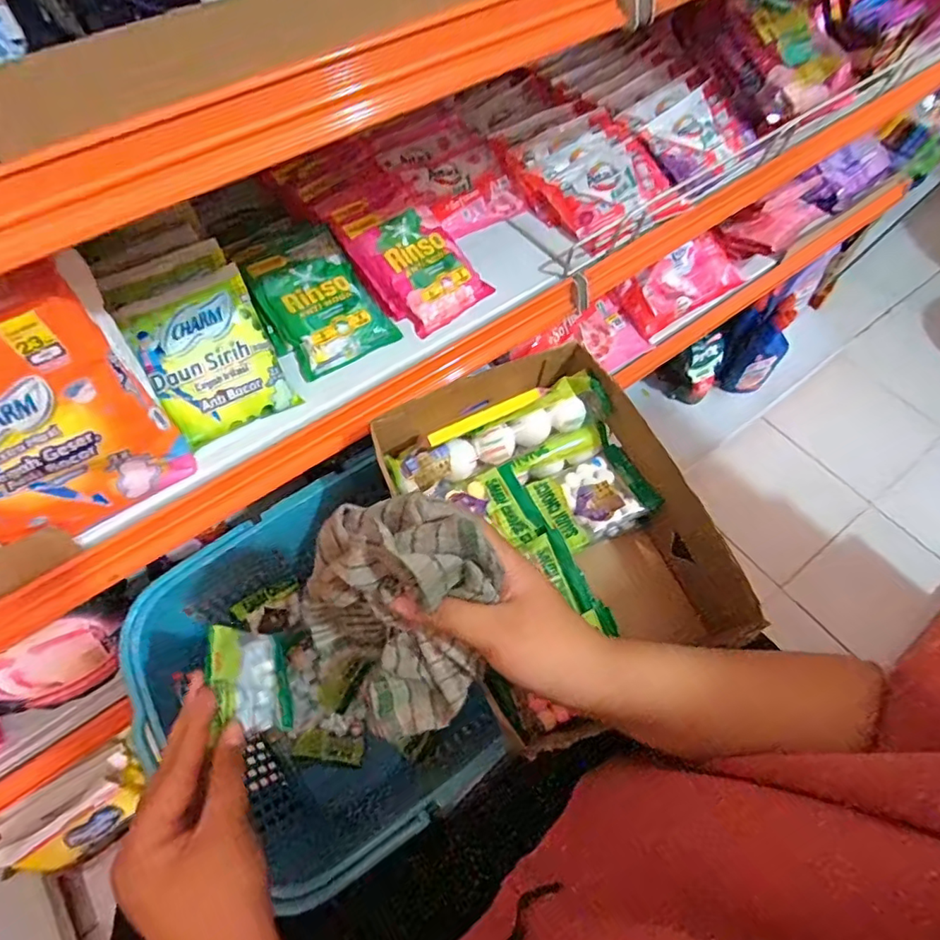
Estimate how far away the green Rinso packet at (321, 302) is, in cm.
51.6
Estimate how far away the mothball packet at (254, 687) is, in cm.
38.0
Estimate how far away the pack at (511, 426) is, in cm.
47.5
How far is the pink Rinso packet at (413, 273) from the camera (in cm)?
52.7
